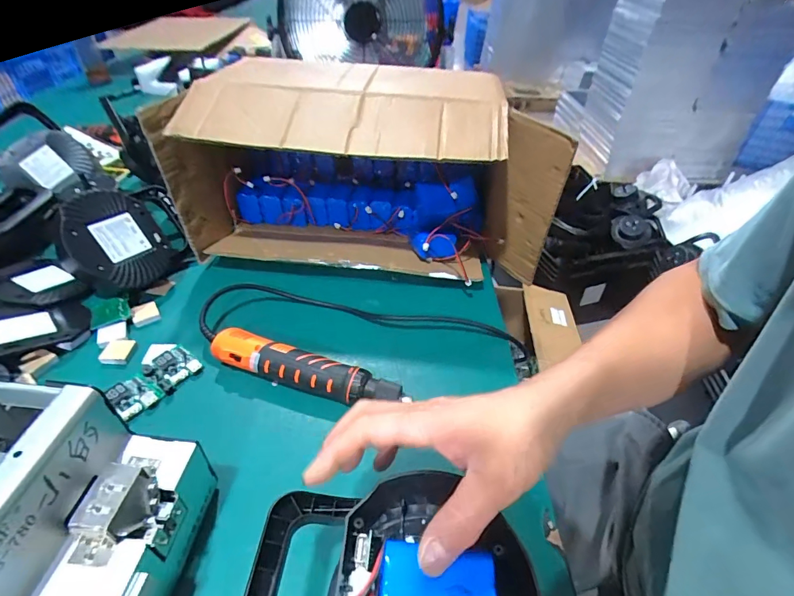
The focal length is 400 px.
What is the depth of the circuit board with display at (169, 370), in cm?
46.4
